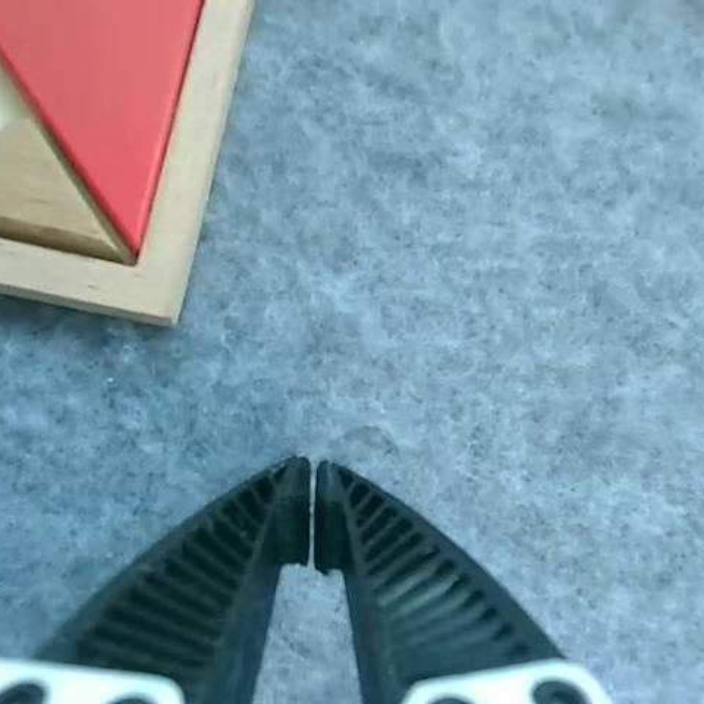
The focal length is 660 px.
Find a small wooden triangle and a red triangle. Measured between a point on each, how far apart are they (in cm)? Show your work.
Small wooden triangle: pixel (6, 187), depth ≈ 13.3 cm
Red triangle: pixel (97, 65), depth ≈ 14.0 cm
Offset across the image ≈ 3.1 cm
Depth offset = 14.0 - 13.3 = 0.7 cm
Straight-line distance = sqrt(offset across the image^2 + depth offset^2) = sqrt(3.1^2 + 0.7^2) = 3.2 cm
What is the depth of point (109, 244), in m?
0.134
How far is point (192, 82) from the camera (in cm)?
14.3
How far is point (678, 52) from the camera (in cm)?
17.7
